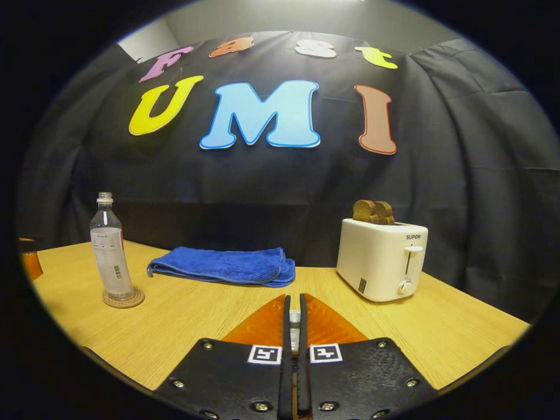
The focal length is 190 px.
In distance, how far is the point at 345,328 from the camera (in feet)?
0.268

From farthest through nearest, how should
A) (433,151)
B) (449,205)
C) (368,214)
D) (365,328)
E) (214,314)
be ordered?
1. (433,151)
2. (449,205)
3. (368,214)
4. (214,314)
5. (365,328)

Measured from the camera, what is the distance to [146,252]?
0.500m

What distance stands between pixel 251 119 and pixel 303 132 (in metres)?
0.160

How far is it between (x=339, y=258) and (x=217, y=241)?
34.9 centimetres

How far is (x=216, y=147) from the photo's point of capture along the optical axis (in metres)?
0.492

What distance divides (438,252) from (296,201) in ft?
1.688

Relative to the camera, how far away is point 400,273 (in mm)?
257

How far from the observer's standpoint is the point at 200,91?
494mm

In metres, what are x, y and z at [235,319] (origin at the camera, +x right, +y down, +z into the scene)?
(-0.074, 0.194, 0.240)

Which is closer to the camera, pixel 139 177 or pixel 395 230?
pixel 395 230

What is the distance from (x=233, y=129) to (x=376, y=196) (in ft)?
1.582

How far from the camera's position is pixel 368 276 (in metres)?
0.290

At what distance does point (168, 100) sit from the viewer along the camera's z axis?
0.482 metres

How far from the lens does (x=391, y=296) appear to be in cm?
26.2

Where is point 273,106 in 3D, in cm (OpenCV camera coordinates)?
(-2.5, -35.8, 48.8)

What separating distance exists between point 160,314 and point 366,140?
0.695 meters

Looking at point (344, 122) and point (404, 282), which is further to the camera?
point (344, 122)

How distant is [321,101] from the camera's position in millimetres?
487

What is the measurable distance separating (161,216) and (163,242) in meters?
0.104

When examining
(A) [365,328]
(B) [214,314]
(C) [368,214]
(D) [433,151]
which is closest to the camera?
(A) [365,328]

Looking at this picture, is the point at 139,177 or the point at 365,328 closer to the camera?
the point at 365,328

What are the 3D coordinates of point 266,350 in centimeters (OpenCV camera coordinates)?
(-0.8, 7.2, 6.1)
